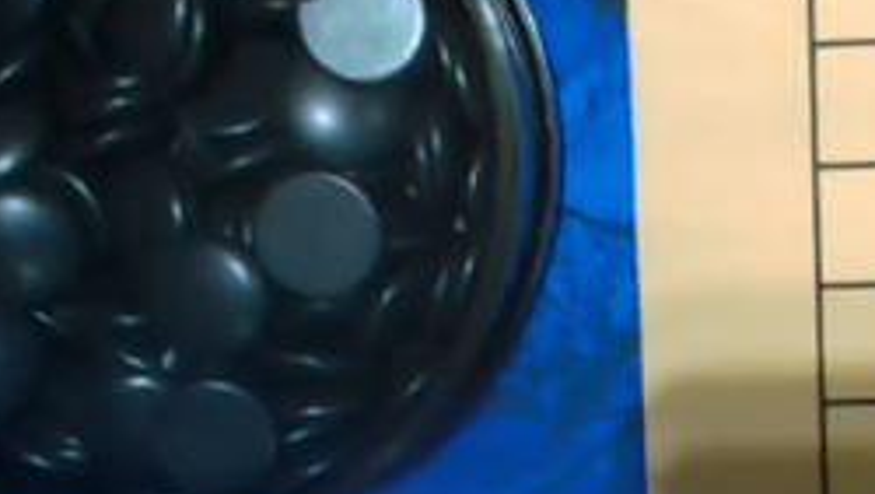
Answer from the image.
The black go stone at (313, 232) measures 21 millimeters across.
